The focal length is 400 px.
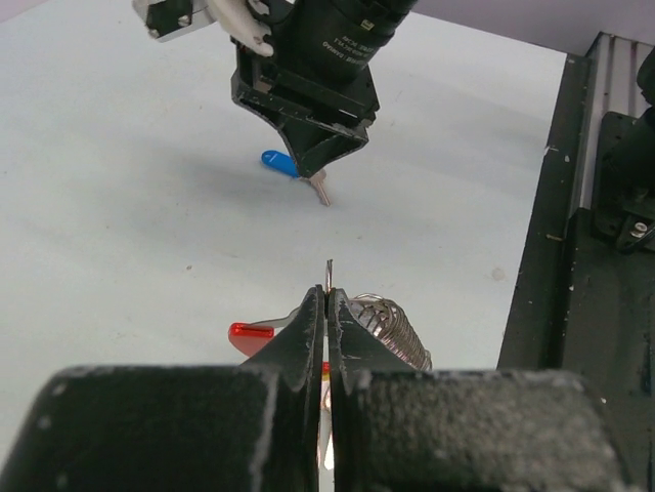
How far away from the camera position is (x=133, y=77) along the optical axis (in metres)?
0.47

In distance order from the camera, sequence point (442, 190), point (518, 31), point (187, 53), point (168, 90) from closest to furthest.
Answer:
point (442, 190), point (168, 90), point (187, 53), point (518, 31)

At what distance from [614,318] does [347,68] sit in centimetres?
28.1

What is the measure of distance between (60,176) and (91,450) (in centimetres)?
42.3

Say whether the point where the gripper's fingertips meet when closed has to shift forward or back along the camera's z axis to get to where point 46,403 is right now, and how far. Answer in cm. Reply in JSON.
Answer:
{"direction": "back", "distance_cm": 11.6}

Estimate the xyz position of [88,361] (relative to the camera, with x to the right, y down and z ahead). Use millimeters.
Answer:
(-169, 78, 275)

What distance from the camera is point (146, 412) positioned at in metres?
0.03

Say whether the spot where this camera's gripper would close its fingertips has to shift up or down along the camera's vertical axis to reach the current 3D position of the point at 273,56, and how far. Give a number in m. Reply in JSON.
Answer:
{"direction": "up", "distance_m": 0.129}

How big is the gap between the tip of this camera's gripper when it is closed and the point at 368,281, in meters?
0.18

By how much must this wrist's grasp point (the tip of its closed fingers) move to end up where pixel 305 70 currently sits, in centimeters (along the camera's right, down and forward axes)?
(-1.4, -12.5, 9.1)

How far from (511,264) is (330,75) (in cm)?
22.0

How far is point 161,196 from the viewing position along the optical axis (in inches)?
14.33

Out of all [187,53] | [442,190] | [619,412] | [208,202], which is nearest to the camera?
[619,412]

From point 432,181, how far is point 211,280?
0.750 feet

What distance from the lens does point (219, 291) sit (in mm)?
312

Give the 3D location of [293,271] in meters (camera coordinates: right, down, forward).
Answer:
(-0.031, 0.018, 0.326)

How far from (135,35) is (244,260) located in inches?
15.43

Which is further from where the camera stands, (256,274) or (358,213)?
(358,213)

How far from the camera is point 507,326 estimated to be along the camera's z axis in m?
0.31

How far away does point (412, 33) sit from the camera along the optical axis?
1.843 ft

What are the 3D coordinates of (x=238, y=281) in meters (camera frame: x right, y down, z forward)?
(-0.073, 0.026, 0.318)

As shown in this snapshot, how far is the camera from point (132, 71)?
0.47 metres

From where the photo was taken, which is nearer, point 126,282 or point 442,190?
point 126,282

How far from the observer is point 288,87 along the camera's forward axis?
0.794ft

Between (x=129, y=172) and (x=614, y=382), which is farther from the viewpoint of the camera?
(x=129, y=172)

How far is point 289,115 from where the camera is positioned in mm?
258

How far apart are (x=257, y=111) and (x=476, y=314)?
0.22 meters
